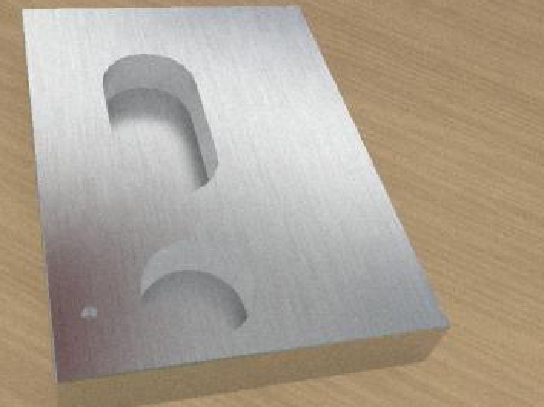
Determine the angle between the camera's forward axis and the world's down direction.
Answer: about 41 degrees
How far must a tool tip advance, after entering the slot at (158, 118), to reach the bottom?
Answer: about 0.021 meters
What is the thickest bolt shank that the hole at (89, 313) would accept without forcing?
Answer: about 0.005 meters
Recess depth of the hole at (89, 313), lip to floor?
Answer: about 0.006 meters
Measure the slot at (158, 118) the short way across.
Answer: about 0.042 meters
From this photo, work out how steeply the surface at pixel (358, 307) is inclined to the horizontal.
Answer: about 0 degrees
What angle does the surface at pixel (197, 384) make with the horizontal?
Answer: about 90 degrees
